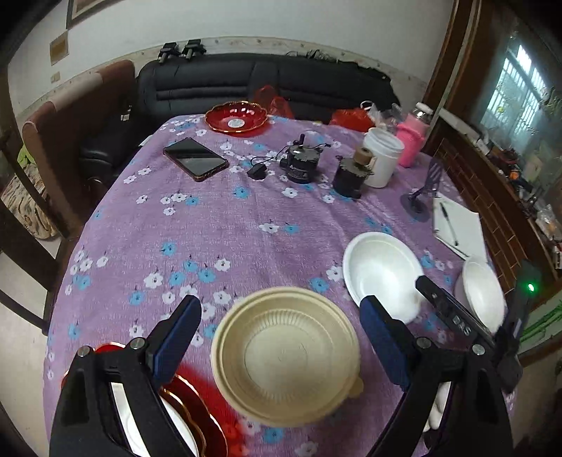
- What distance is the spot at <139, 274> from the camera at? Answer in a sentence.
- The distance between the lens and the spot at <139, 274> is 24.6 cm.
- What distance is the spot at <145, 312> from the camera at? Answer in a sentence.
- The distance between the lens and the spot at <145, 312> is 22.0 cm.
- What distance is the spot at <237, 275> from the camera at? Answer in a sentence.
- The distance between the lens and the spot at <237, 275> is 27.3 cm.
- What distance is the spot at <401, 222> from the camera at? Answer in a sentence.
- The distance between the lens and the spot at <401, 222> is 37.4 cm.
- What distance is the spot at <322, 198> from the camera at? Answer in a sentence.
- The distance between the lens and the spot at <322, 198> is 38.4 cm.
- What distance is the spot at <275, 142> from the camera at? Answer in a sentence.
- The distance between the lens and the spot at <275, 142> is 47.1 cm.
